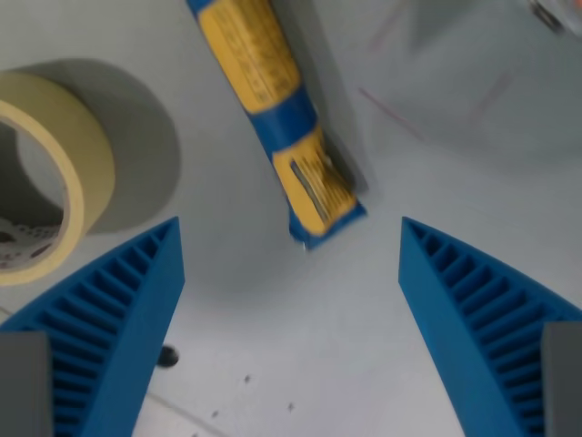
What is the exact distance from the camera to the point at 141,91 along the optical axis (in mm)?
284

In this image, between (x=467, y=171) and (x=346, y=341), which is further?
(x=346, y=341)

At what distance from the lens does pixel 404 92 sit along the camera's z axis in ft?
0.933

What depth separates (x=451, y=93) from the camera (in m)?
0.284

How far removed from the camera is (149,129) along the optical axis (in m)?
0.293

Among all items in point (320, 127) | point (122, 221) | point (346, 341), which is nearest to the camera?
point (320, 127)

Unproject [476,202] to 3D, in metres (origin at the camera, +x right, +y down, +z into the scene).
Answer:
(0.102, -0.012, 0.308)

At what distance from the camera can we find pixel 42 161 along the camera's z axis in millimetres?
299

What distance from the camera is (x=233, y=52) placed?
0.247 m

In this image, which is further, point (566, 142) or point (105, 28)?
point (566, 142)

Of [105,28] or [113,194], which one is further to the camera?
[113,194]

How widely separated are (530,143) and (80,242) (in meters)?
0.256

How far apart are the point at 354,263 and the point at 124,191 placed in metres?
0.138

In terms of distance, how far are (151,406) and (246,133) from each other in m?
0.198

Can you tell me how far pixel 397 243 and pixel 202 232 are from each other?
113 mm

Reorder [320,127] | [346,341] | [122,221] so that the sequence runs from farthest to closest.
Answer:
1. [346,341]
2. [122,221]
3. [320,127]

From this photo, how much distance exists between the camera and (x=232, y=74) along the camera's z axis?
25.4 centimetres

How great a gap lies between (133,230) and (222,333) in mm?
85

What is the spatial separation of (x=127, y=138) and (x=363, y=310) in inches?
6.68

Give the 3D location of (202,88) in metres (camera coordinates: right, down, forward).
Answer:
(-0.047, -0.070, 0.284)

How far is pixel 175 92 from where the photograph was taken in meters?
0.285

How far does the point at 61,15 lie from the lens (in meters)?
0.270

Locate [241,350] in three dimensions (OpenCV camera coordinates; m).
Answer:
(-0.033, 0.080, 0.350)
